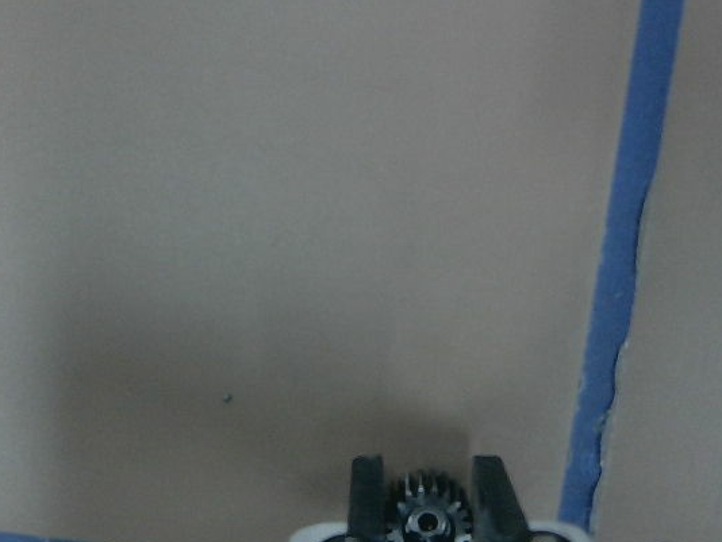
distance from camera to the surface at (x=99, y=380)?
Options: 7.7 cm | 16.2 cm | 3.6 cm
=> 16.2 cm
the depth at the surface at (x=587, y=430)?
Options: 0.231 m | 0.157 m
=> 0.157 m
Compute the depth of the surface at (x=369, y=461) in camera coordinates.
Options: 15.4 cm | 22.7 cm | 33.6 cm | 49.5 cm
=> 15.4 cm
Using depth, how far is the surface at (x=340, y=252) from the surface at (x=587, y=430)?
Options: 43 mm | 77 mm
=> 77 mm
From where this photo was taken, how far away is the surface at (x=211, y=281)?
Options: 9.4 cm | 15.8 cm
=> 15.8 cm
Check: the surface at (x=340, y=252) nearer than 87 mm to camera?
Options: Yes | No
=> No
